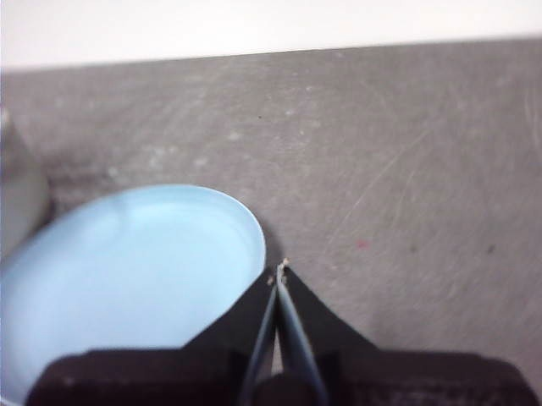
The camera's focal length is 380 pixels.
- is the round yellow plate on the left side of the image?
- it's light blue, not yellow
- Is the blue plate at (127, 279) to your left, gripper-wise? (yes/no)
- Yes.
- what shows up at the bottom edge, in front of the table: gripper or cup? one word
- gripper
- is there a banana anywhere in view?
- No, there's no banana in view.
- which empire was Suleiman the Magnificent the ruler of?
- He ruled the Ottoman Empire.
